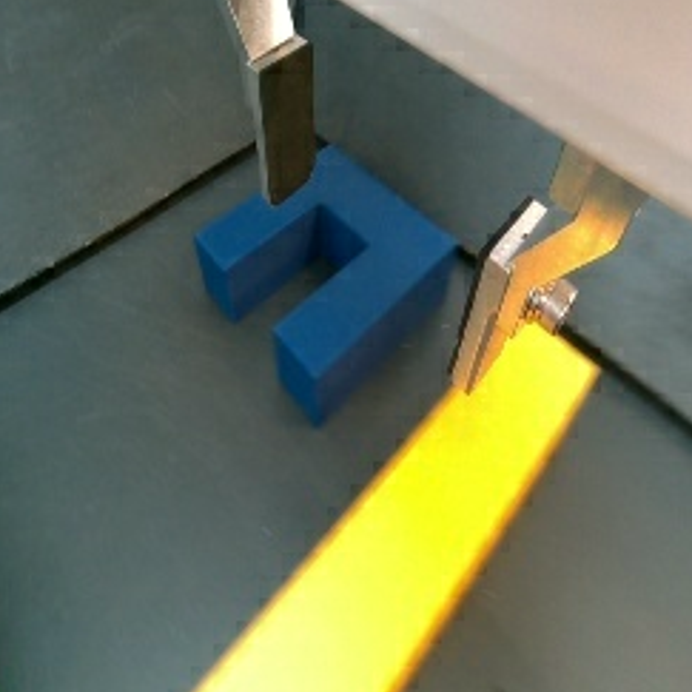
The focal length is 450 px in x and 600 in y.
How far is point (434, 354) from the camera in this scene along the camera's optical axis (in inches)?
9.32

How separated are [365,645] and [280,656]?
0.083 ft

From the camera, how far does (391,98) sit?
299mm

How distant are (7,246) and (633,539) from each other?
332 millimetres

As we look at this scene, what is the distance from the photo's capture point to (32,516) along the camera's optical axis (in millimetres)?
188

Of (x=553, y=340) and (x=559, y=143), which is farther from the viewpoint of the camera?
(x=559, y=143)

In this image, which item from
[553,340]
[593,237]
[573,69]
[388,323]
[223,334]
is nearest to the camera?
[573,69]

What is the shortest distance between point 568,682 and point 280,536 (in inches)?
4.57

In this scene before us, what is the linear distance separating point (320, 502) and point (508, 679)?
88mm

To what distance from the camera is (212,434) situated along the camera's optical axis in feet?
0.69

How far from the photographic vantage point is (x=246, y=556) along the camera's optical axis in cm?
18.2

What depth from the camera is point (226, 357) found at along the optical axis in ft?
0.77

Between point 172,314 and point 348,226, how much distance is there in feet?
0.34

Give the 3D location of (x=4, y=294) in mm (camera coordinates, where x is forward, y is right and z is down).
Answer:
(247, -192, -22)

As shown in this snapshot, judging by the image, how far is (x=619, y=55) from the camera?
5.7cm

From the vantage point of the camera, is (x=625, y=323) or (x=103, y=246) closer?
(x=625, y=323)

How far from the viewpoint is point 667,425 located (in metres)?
0.22

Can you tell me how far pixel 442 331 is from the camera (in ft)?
0.80

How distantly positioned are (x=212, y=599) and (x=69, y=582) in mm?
58

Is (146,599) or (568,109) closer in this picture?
(568,109)

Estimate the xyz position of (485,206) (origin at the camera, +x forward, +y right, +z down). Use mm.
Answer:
(264, 82, -62)

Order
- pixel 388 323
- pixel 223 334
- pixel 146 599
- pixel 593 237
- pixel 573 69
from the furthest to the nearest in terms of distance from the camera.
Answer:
pixel 223 334 > pixel 388 323 > pixel 146 599 > pixel 593 237 > pixel 573 69

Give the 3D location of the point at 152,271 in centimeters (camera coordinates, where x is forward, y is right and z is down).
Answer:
(26.5, -11.6, -3.3)
